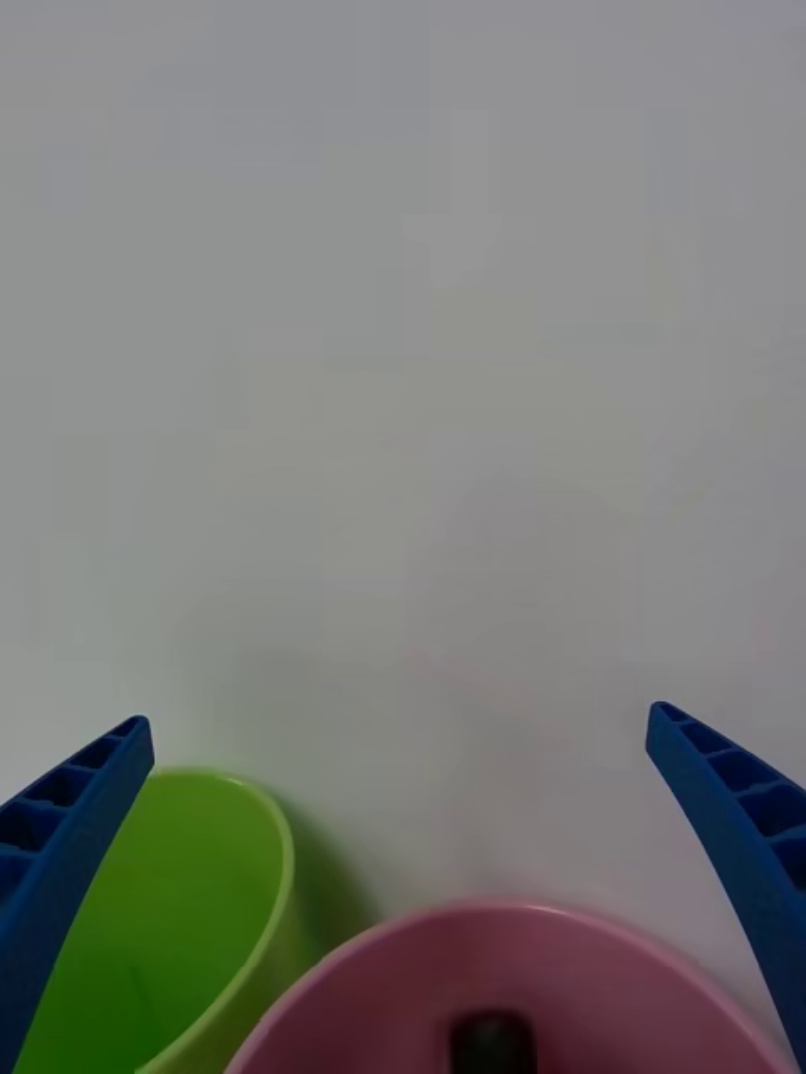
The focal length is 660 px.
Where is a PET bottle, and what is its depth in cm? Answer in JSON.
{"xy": [494, 1044], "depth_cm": 23.6}
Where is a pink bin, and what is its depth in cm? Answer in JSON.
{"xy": [504, 928], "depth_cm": 23.0}
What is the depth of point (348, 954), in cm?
22.4
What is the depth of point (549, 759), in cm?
21.9
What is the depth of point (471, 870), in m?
0.262
